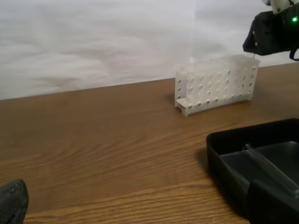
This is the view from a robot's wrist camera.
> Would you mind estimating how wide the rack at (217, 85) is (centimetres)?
10.7
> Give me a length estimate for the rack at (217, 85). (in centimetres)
18.1
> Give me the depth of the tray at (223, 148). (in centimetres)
36.0
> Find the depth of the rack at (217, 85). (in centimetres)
47.9
